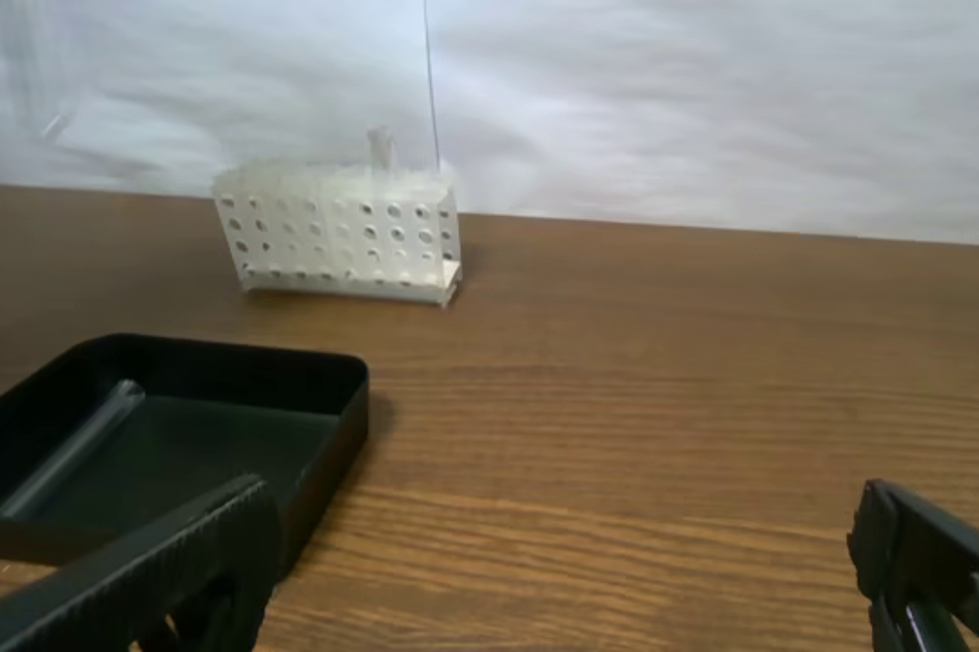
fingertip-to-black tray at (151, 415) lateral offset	Left by 25.5cm.
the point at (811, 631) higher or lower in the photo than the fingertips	Lower.
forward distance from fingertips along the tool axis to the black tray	21.2cm.
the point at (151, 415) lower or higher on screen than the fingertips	Higher.
